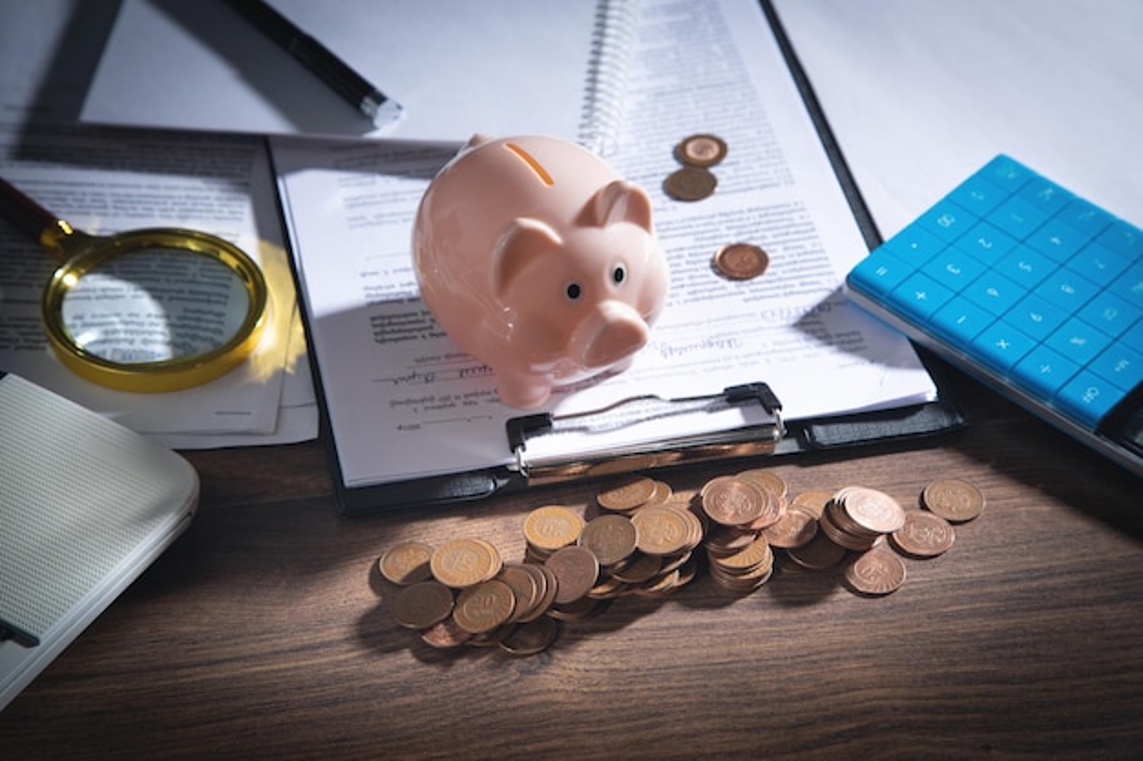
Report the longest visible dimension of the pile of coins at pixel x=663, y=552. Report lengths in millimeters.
around 197 millimetres
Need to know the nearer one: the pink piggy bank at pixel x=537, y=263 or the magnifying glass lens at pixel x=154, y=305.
the pink piggy bank
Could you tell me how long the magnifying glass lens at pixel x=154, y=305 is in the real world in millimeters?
around 69 millimetres
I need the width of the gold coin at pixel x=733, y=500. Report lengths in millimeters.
around 22 millimetres
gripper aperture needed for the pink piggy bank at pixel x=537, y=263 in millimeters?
around 84 millimetres
